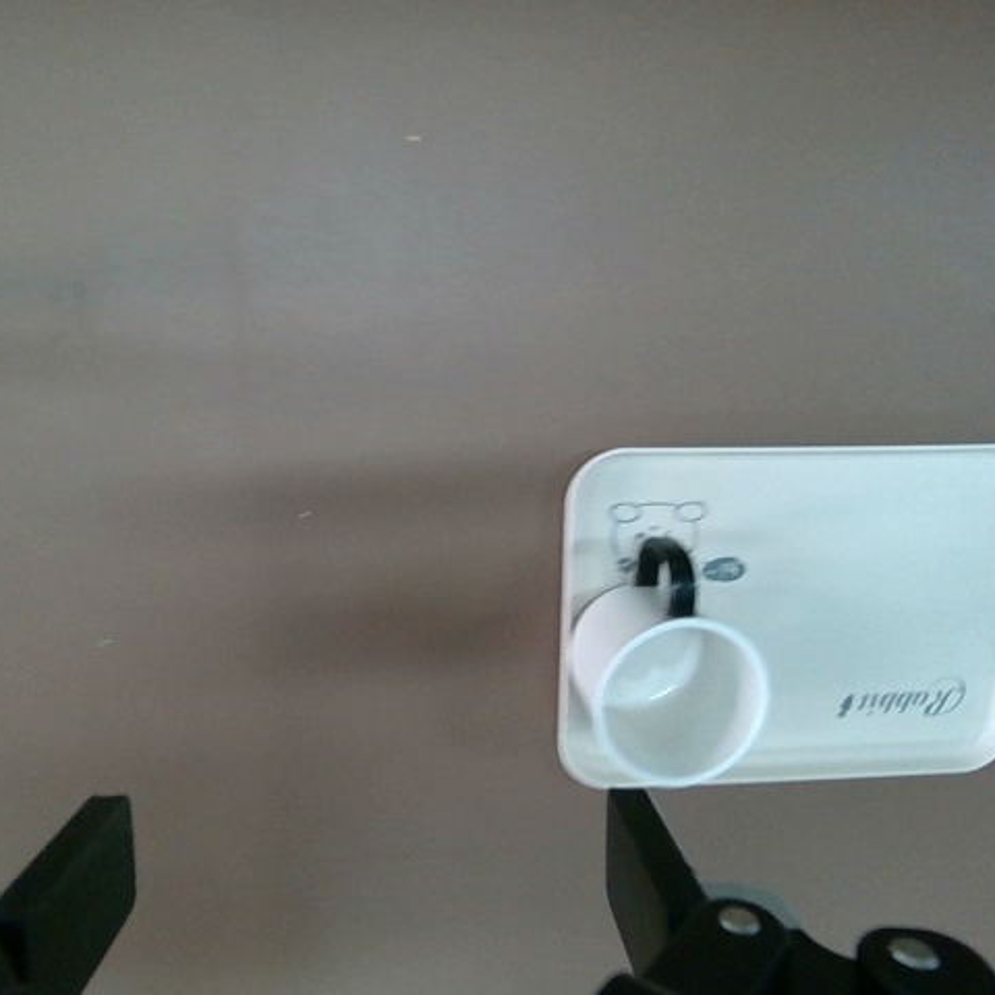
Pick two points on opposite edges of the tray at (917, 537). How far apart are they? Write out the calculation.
True size ≈ 22.0 cm
Opposite edges: (801, 449), (804, 779)
Size in the image = √((804 - 801)² + (779 - 449)²) = 330 px
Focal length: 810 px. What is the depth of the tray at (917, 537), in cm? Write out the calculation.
Distance from the camera = focal length · true size / size in the image = 810 · 22.0 / 330 = 54.0 cm
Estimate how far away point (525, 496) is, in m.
0.481
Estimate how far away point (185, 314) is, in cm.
44.8
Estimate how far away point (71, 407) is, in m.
0.453
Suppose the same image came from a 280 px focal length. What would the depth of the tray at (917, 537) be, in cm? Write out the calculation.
Distance from the camera = focal length · true size / size in the image = 280 · 22.0 / 330 = 18.7 cm
